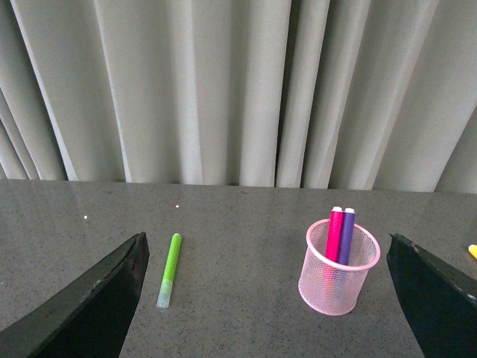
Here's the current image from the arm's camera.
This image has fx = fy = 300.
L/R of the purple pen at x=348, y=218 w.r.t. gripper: right
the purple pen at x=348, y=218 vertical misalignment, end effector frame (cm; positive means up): -14.8
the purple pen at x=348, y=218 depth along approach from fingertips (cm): 21.5
